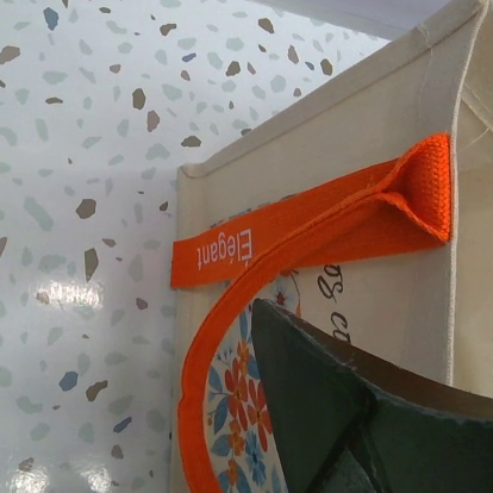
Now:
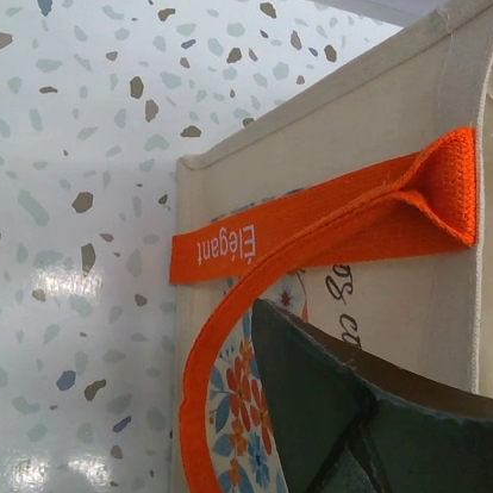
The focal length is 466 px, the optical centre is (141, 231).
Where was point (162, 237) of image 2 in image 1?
[163, 243]
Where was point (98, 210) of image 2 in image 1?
[101, 216]
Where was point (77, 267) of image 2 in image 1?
[81, 271]
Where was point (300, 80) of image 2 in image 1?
[297, 92]
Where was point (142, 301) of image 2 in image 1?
[143, 305]
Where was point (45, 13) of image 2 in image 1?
[52, 28]
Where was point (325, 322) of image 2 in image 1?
[318, 320]
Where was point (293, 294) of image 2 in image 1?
[287, 294]
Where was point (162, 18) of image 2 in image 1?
[164, 33]
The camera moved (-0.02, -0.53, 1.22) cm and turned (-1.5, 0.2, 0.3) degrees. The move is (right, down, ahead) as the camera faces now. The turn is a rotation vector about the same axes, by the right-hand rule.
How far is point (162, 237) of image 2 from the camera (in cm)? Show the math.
Same point in image 1: (163, 243)
Lens distortion: small
With the camera's turn undone = (163, 243) rotated by (1.5, -0.2, -0.3) degrees = (161, 231)
Parallax in y = 231 - 237 = -6 px, too small to triangulate
Estimated depth ≈ 38.3 cm
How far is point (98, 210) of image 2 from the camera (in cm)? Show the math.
Same point in image 1: (101, 216)
Lens distortion: small
With the camera's turn undone = (101, 216) rotated by (1.5, -0.2, -0.3) degrees = (99, 204)
Parallax in y = 204 - 210 = -6 px, too small to triangulate
Estimated depth ≈ 37.1 cm
